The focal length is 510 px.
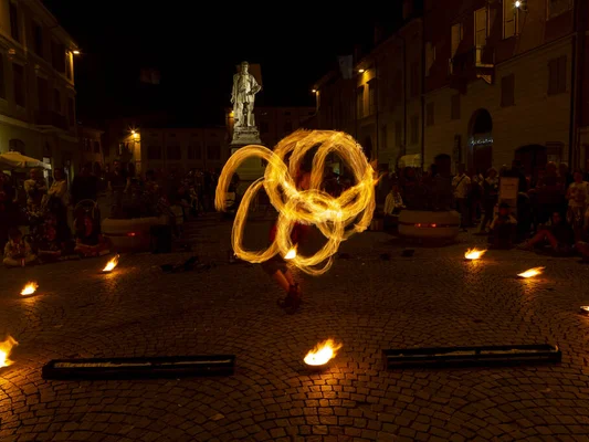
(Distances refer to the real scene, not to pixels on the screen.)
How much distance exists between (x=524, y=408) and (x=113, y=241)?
10.3m

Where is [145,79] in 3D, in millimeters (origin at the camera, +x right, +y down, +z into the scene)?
(-14885, -14167, 51047)

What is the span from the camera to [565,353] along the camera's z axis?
5239 mm

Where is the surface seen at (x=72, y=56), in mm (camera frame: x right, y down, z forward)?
(-18579, -13725, 42801)

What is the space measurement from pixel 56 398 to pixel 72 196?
31.8ft

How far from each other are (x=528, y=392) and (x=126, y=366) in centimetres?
356

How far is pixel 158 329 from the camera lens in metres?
6.22

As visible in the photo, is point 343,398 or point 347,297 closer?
point 343,398

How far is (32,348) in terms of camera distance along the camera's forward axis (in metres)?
5.65

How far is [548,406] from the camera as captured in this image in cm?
408

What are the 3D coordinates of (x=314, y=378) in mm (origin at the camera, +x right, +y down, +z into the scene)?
(182, 1438, 4672)

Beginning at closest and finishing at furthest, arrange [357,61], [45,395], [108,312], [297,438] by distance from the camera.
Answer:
[297,438], [45,395], [108,312], [357,61]

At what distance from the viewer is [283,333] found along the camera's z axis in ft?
19.7

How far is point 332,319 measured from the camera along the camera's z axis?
256 inches

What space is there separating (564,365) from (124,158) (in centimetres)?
4103

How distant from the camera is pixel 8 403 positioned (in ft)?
14.1

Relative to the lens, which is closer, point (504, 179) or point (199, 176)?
point (504, 179)

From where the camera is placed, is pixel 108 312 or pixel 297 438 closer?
pixel 297 438

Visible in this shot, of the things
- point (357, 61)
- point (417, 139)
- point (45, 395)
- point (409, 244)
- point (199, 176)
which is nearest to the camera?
point (45, 395)

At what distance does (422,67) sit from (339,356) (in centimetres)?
3045

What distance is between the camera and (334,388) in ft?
14.6

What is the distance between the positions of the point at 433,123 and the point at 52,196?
24.7 meters

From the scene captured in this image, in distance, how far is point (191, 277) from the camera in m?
9.35
